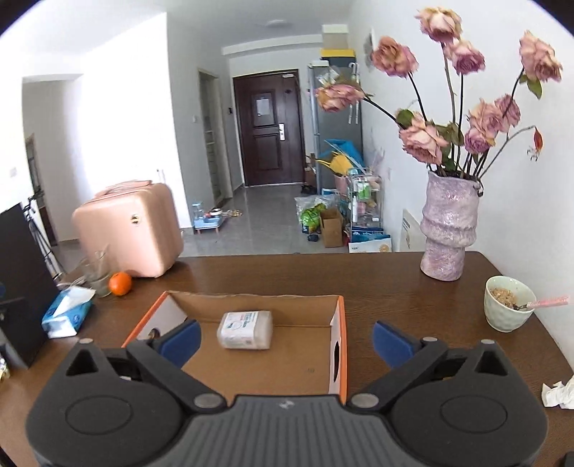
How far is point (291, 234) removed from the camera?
110.58 inches

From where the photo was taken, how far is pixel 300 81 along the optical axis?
386.3 centimetres

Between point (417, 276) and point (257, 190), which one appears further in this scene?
point (257, 190)

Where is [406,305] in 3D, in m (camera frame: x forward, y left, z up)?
(0.490, -0.234, -0.092)

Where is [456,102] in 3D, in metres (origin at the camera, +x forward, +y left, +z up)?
(0.654, -0.566, 0.529)

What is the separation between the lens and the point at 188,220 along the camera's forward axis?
292.0 centimetres

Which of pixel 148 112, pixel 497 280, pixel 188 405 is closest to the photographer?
pixel 188 405

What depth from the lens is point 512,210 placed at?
0.476 metres

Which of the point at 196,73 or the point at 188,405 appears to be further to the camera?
the point at 196,73

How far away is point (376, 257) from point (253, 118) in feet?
14.679

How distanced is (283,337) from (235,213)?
3.162 meters

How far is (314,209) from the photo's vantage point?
2.693m

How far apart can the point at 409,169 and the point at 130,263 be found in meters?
1.411

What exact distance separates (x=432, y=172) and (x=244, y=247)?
225.6 cm

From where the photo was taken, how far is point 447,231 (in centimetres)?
48.3

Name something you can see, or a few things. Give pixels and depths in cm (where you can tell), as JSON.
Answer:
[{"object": "white pack", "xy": [245, 329], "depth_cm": 41.0}, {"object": "blue tissue pack", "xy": [65, 310], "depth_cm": 44.1}, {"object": "orange", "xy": [120, 283], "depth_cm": 57.7}, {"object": "spoon", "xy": [549, 302]}]

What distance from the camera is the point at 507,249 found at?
1.673ft

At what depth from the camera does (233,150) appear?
432.5 cm
